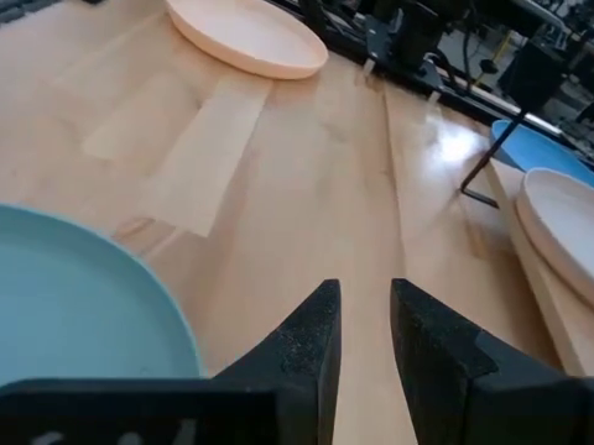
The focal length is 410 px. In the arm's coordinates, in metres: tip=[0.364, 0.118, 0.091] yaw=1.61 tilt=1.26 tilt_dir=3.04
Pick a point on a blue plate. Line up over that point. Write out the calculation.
Blue plate: pixel (57, 309)
Spot straight below the gripper: (257, 439)
Offset right in the image ≈ -0.097 m
Offset up in the image ≈ 0.038 m
Image right, in the arm's axes = (cos(yaw), sin(yaw)) = (cos(1.61), sin(1.61)) = (-0.039, 0.999)
Image up, in the arm's axes = (-sin(yaw), cos(yaw)) = (-0.999, -0.039)
Move = offset right × image right + offset up × image up = -0.097 × (-0.039, 0.999) + 0.038 × (-0.999, -0.039) = (-0.034, -0.098) m
Goal = tip + move = (0.364, 0.118) + (-0.034, -0.098) = (0.330, 0.020) m
Distance to move = √((-0.034)² + (-0.098)²) = 0.104 m
Lined up before the move (within 0.02 m)? 0.104 ≥ 0.02, so no
